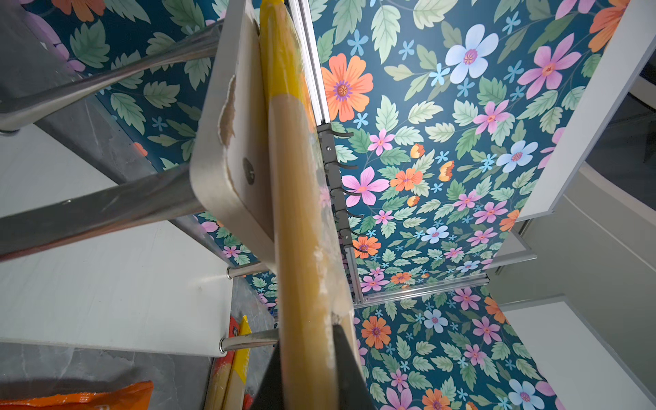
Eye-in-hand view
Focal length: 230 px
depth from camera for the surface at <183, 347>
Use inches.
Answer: Estimated at 16.2 inches.
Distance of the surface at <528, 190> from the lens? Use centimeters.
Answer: About 65.0 centimeters from the camera.
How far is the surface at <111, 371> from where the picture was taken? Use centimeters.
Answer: Roughly 34.8 centimeters.
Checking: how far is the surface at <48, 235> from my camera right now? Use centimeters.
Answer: Maybe 10.9 centimeters.
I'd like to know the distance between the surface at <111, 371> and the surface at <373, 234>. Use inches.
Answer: Roughly 26.0 inches.
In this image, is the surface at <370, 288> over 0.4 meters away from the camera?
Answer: Yes.
